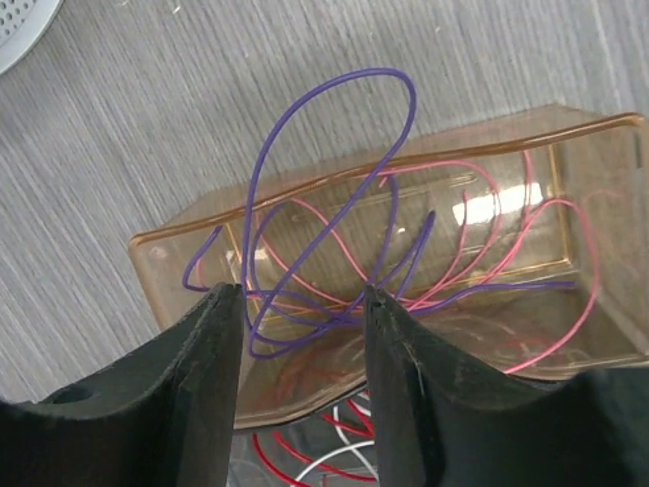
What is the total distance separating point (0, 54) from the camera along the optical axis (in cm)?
21.6

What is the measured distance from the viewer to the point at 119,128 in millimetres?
223

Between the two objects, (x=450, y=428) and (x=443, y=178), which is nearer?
(x=450, y=428)

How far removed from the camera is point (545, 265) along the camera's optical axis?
8.61 inches

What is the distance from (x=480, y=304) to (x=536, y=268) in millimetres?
27

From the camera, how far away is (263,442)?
275mm

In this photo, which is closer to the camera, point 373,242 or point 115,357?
point 373,242

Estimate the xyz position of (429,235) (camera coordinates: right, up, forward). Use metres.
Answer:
(0.044, 0.003, 0.221)

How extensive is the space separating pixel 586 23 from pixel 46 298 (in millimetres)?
271

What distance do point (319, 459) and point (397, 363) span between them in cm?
18.7

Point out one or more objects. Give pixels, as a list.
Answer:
- loose cables [528, 222]
- clear amber tray [629, 244]
- purple cable [372, 73]

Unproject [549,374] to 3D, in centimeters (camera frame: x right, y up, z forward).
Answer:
(7.4, -4.3, 17.2)

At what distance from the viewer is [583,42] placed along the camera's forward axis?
0.190 m

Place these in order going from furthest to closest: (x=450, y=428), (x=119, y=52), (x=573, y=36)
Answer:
(x=119, y=52)
(x=573, y=36)
(x=450, y=428)

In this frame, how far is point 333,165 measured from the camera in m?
0.216

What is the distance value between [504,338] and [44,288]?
0.220 meters

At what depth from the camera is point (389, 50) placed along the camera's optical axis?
199 millimetres

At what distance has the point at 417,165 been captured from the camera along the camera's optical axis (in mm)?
173
